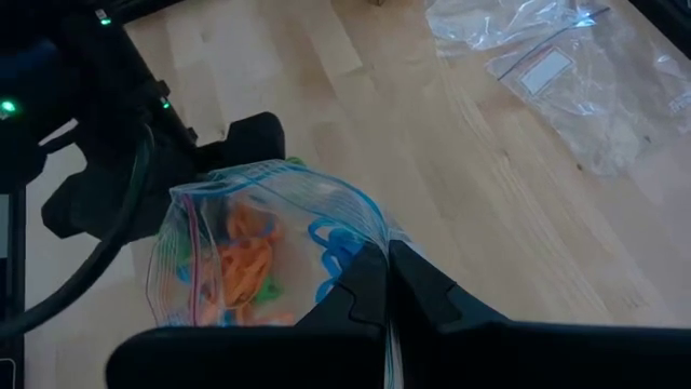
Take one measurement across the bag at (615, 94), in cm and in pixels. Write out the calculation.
Real span ≈ 15.3 cm
Opposite edges: (556, 34), (665, 144)
Span in the image = √((665 − 556)² + (144 − 34)²) = 155 px
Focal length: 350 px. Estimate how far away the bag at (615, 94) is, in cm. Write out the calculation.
Depth = focal length × real span / span in the image = 350 × 15.3 / 155 = 34.5 cm
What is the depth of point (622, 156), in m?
0.321
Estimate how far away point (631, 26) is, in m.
0.370
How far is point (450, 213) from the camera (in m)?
0.324
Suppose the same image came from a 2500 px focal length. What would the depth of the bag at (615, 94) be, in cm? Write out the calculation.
Depth = focal length × real span / span in the image = 2500 × 15.3 / 155 = 246.8 cm
